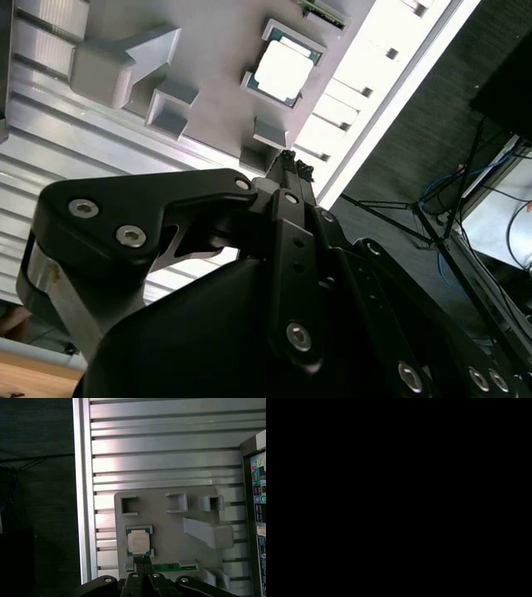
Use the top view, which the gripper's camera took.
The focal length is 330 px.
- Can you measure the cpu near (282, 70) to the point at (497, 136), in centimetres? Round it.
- 124 centimetres
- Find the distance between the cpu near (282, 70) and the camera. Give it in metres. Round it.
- 0.29 metres
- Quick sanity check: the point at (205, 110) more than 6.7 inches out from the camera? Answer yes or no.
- yes
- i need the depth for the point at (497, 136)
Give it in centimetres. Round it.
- 120 centimetres
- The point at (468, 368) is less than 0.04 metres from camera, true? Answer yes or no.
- no
